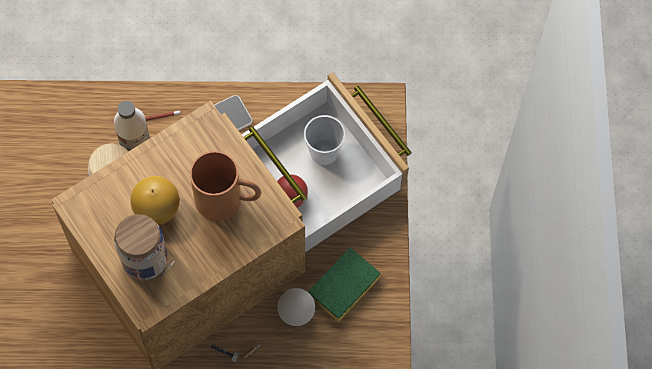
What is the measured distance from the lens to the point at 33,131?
279.0 cm

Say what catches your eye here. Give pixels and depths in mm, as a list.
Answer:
- bottle (130,125): 2636 mm
- sponge (344,284): 2653 mm

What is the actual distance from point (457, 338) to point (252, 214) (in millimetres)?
1005

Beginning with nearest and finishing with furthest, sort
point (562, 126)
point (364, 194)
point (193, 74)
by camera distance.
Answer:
point (562, 126)
point (364, 194)
point (193, 74)

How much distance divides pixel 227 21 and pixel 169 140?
116.6 cm

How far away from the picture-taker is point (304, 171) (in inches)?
108.01

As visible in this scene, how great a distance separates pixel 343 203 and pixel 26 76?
1186 mm

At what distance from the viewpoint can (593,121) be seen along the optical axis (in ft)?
7.161

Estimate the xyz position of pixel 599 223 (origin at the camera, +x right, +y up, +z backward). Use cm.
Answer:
(39.3, -5.6, -213.7)

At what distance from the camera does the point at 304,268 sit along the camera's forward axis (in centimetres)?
266.6

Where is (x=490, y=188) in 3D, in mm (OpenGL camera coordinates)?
(385, -10, -3486)

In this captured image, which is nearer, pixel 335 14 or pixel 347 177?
pixel 347 177

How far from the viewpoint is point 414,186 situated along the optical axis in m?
3.486

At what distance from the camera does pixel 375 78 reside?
11.794ft

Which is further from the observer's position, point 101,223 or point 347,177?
point 347,177

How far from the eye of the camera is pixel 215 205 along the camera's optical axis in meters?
2.416

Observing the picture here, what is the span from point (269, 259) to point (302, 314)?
0.151 metres

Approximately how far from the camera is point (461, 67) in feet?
11.839
